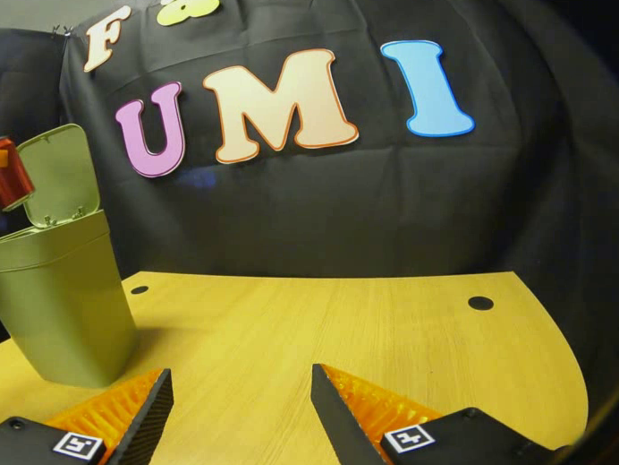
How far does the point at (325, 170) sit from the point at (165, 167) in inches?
Straight-line distance, the point at (165, 167) to the point at (325, 170): 16.3 in.
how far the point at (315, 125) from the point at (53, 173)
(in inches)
The distance of the point at (315, 125) from the point at (53, 173) is about 20.4 in.
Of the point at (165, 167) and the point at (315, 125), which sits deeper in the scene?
In this photo, of the point at (165, 167) and the point at (315, 125), the more distant one is the point at (165, 167).
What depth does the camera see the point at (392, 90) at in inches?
Relative to the camera, the point at (392, 90) sits at a depth of 21.4 in.
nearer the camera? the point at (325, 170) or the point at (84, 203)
Out of the point at (325, 170) and the point at (84, 203), closest to the camera is the point at (84, 203).
